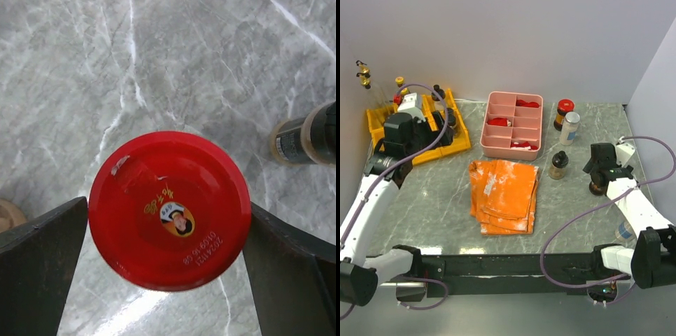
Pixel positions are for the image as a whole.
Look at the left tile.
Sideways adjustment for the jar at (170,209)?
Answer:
Right: 6 mm.
